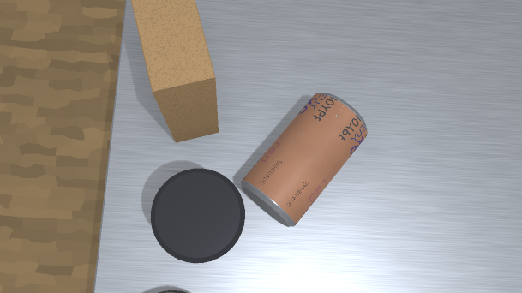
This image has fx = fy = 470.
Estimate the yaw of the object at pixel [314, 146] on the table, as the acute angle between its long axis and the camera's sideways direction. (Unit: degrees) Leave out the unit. 50
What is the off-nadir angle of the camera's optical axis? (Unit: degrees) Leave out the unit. 13
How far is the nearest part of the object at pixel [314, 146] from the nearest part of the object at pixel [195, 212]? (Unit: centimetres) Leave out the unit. 1.1
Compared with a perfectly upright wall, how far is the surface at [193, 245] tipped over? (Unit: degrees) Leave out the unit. 90
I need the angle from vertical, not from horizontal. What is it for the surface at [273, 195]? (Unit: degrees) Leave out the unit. 88
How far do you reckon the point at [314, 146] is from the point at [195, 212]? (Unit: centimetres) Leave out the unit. 12.8
